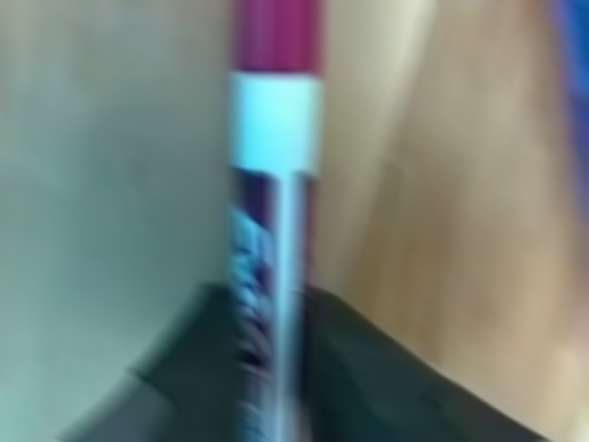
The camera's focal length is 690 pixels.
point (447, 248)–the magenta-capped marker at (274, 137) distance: 2.7 cm
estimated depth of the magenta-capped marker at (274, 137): 8.3 cm
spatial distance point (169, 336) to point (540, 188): 5.0 cm
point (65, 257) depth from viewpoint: 8.7 cm
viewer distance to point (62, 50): 7.9 cm
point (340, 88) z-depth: 8.4 cm
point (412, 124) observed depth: 8.6 cm
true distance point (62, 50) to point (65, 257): 2.6 cm
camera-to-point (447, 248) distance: 9.1 cm
